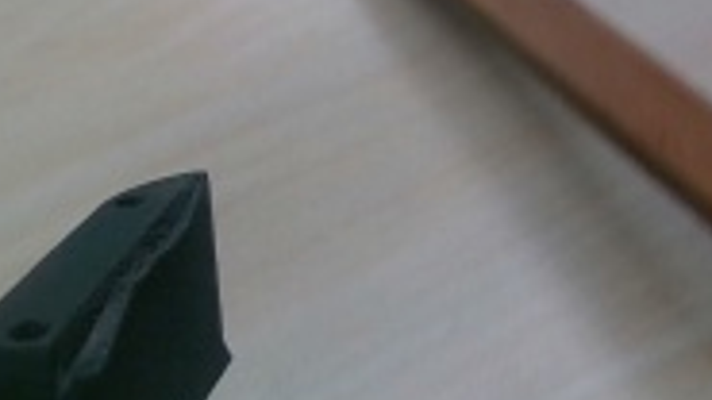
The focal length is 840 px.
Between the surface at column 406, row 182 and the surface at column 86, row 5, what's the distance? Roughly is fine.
I get 4 in.
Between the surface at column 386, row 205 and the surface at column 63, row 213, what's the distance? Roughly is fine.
I get 3 in.
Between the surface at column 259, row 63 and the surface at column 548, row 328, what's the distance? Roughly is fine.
I get 4 in.
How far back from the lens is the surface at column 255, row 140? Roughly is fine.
9 in or so.
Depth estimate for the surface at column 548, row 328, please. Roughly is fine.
Estimated at 7 in.
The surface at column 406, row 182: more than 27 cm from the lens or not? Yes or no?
No.
